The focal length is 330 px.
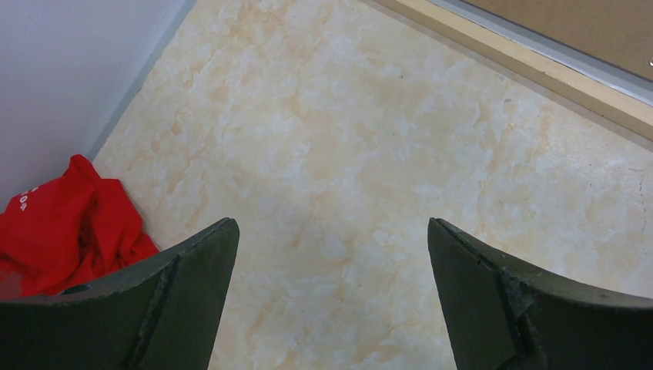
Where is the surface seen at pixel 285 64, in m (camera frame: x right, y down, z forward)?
(-0.056, -0.145, 0.399)

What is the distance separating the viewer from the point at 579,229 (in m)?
0.296

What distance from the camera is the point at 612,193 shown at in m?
0.293

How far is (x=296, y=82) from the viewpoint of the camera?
39.2 cm

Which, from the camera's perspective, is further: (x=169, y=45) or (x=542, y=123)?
(x=169, y=45)

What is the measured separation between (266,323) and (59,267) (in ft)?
0.785

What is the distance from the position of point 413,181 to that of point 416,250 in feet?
0.226

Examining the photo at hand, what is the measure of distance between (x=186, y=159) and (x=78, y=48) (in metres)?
0.182

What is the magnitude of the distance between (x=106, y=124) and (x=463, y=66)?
47.3 centimetres

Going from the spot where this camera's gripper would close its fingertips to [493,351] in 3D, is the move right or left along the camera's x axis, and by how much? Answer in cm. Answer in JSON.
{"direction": "right", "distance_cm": 4.3}

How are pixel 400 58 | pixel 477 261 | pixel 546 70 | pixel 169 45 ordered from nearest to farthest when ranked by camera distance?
1. pixel 477 261
2. pixel 546 70
3. pixel 400 58
4. pixel 169 45

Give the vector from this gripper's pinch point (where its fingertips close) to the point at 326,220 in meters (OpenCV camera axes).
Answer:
(-0.006, 0.019, 0.209)

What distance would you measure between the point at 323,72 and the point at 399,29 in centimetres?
9.5

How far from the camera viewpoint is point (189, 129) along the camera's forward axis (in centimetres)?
42.2

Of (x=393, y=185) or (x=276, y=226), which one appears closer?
(x=393, y=185)

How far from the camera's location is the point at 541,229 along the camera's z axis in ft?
0.996

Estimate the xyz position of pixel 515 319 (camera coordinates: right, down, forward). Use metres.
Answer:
(0.043, 0.032, 0.078)

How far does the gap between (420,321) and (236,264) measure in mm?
206

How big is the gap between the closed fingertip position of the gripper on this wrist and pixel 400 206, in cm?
20.3

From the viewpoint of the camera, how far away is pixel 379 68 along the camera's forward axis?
14.44 inches

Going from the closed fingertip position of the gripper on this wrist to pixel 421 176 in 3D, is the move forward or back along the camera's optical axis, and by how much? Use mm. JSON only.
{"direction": "forward", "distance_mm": 190}

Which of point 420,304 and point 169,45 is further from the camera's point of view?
point 169,45

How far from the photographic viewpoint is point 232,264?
142 millimetres

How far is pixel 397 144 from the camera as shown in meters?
0.350

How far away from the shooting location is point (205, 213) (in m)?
0.399

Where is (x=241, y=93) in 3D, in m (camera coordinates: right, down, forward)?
(-0.112, -0.112, 0.409)

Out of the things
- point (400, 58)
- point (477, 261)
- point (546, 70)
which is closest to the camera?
point (477, 261)
